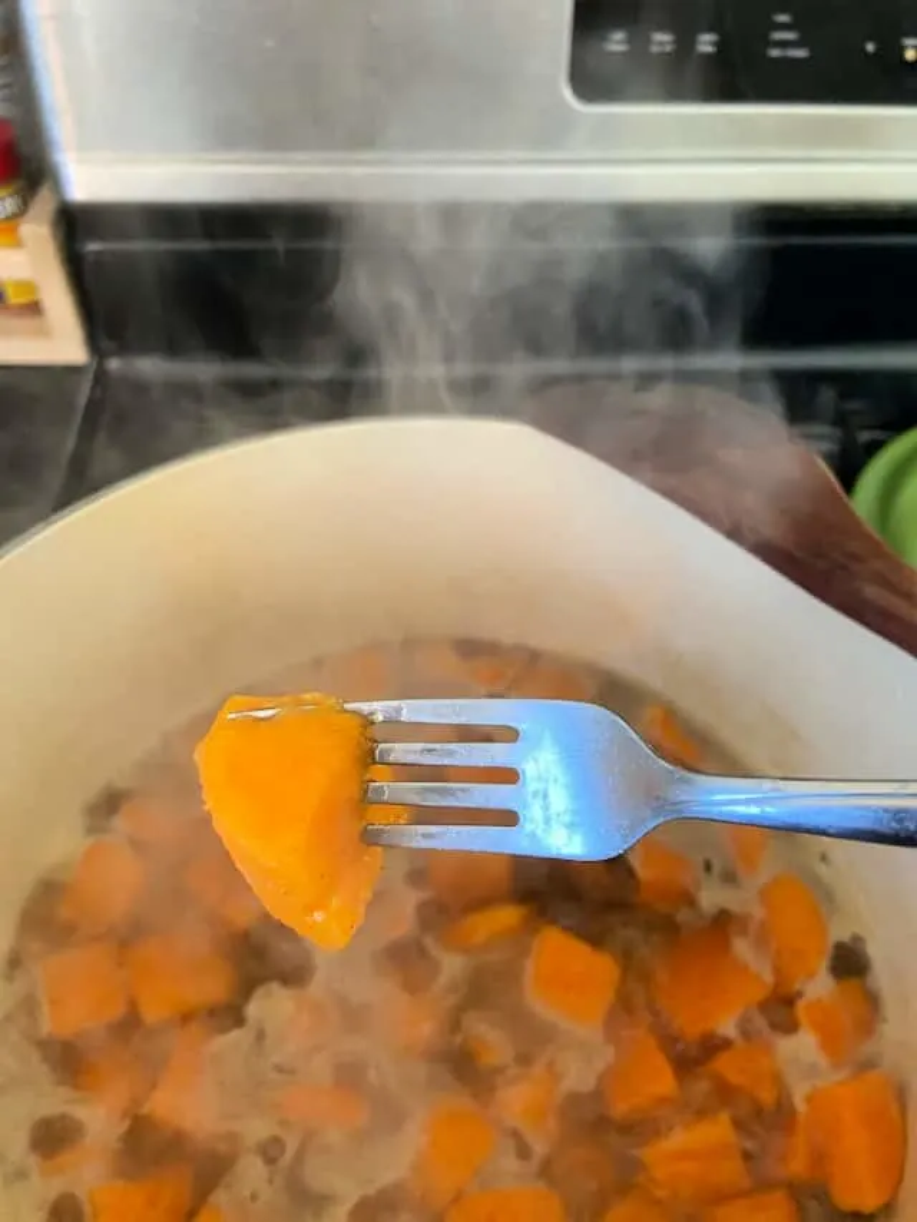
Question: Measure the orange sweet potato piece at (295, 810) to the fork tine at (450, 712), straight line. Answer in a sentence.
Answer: It comes to 1.1 inches.

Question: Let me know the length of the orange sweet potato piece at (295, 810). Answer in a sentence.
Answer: I'd say 1.7 inches.

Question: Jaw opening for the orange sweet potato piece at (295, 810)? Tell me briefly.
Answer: About 1.0 inches, judging by the image.

